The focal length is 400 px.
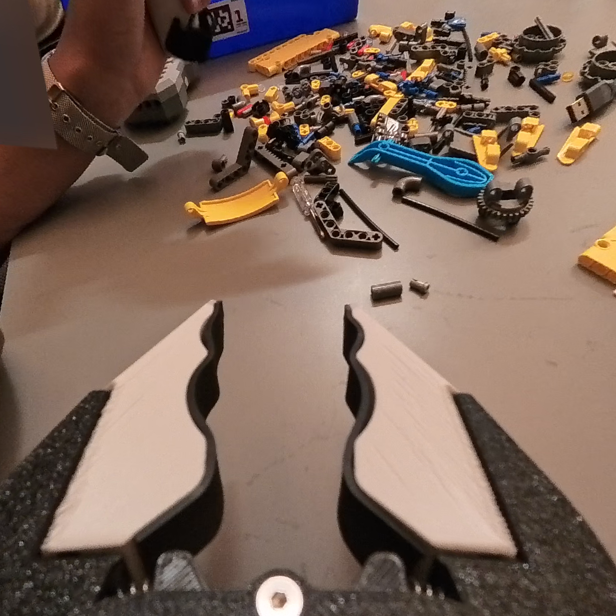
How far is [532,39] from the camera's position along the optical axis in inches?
13.94

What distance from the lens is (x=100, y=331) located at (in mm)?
230

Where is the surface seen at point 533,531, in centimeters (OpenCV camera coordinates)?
(3.6, 3.6, 6.3)

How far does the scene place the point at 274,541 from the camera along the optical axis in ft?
0.502

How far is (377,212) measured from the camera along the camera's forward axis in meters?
0.270

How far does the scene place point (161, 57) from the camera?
0.964 feet

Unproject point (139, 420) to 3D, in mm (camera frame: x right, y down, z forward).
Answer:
(-36, 24, 81)

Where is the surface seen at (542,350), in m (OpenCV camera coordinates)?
(0.111, 0.022, 0.196)

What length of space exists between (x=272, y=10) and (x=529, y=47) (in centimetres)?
24.2

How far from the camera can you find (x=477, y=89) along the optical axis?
0.348m

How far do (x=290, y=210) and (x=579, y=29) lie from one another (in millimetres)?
323

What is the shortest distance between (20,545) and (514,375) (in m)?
0.193

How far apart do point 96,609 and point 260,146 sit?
1.034 feet

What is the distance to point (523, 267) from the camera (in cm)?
22.9

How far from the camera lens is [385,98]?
34.3cm

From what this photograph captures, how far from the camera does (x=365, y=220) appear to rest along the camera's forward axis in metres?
0.263
